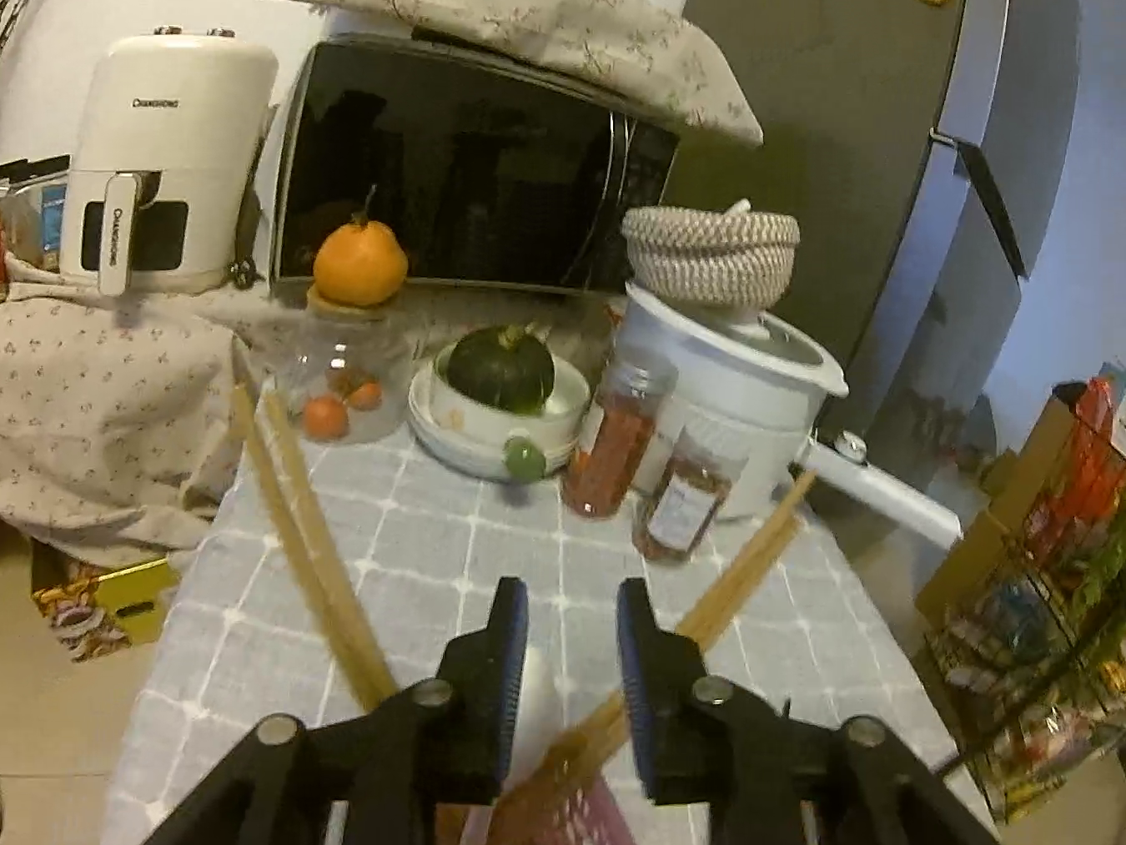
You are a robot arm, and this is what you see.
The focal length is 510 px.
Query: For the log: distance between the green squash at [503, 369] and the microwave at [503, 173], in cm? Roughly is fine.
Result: 22 cm
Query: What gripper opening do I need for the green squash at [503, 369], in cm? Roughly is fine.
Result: 10 cm
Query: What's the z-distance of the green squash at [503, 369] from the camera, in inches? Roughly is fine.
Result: 17 in
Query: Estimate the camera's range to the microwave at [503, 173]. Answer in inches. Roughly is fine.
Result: 18 in
